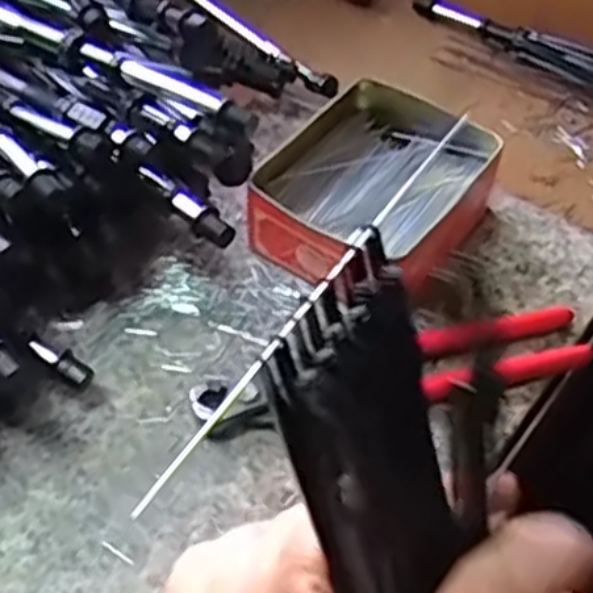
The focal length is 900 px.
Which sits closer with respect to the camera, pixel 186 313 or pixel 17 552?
pixel 17 552

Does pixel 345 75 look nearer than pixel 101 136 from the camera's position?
No

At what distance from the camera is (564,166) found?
0.59m

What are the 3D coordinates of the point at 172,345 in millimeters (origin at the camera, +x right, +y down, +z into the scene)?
(-63, 25, 460)

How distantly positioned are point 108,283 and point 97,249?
0.105ft

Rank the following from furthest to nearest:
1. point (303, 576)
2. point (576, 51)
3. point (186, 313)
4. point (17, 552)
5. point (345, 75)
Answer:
point (345, 75) → point (576, 51) → point (186, 313) → point (17, 552) → point (303, 576)

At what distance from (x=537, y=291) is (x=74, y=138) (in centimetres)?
25.2

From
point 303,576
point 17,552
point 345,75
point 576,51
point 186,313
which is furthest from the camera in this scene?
point 345,75

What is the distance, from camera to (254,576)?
0.18 m

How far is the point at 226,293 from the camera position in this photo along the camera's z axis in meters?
0.48

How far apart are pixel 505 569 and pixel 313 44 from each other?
22.84 inches

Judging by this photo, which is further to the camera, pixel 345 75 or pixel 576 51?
pixel 345 75

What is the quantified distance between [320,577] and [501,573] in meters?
0.04

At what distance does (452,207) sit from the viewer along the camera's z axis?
0.49 metres

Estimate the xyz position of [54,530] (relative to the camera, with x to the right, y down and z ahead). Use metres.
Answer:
(-0.105, 0.101, 0.394)

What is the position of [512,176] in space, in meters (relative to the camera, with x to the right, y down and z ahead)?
(0.141, -0.078, 0.584)

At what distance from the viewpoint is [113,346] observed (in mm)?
459

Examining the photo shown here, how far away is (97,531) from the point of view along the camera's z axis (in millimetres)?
393

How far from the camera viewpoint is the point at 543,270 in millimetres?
495

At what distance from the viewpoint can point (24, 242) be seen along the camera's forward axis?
17.25 inches

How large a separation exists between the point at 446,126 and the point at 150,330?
20.5cm

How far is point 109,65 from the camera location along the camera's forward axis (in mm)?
459

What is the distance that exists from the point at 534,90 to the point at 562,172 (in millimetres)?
77
